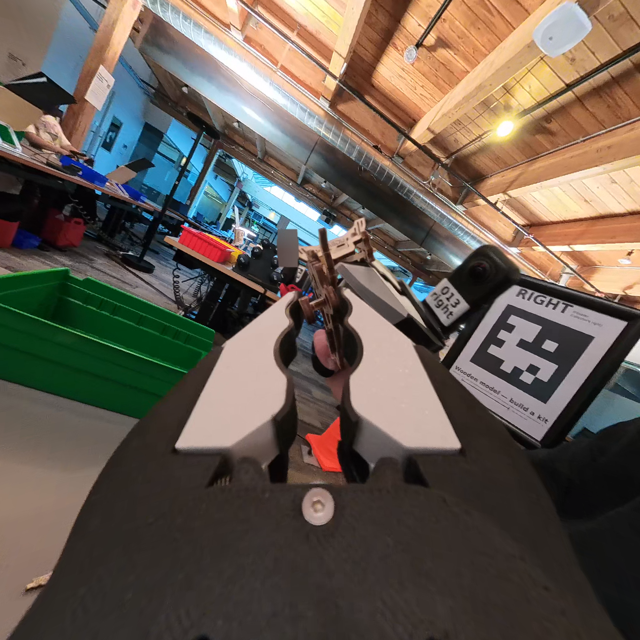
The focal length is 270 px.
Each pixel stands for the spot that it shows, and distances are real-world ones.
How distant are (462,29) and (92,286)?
11.381ft

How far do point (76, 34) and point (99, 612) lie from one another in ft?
26.28

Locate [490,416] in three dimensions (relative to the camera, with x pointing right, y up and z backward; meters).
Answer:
(0.044, -0.025, -0.070)

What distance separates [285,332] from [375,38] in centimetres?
403.7

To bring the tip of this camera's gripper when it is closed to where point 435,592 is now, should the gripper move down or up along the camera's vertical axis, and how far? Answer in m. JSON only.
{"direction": "down", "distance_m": 0.056}

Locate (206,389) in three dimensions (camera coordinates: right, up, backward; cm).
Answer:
(-3.3, -2.0, -7.8)

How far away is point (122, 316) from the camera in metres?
0.53

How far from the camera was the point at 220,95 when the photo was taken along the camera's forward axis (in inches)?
142.89

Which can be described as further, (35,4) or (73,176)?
(35,4)

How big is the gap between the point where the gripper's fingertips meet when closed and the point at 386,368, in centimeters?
7.7

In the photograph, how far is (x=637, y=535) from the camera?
0.20 meters

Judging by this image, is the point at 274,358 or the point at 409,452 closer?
the point at 409,452

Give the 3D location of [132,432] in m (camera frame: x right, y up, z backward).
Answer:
(-0.046, -0.028, -0.066)

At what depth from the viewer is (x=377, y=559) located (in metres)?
0.04

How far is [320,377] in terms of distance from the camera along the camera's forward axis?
3.27 m

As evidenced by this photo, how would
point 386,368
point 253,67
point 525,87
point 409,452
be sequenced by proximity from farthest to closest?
point 253,67 → point 525,87 → point 386,368 → point 409,452

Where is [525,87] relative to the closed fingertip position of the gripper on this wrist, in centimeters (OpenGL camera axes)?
(189.1, 212.8, -232.3)

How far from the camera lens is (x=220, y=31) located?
298.6 cm

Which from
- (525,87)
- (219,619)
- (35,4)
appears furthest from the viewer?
(35,4)

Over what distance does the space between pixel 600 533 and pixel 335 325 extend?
286mm

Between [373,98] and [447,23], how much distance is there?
4.495ft

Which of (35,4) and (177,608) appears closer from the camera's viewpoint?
(177,608)

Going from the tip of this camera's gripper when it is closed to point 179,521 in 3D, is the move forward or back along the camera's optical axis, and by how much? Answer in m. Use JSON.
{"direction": "back", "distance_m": 0.105}

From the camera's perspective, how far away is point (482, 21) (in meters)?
2.20

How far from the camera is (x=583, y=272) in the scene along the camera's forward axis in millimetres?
4528

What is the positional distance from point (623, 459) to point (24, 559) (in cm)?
52.9

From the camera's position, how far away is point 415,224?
446.9 centimetres
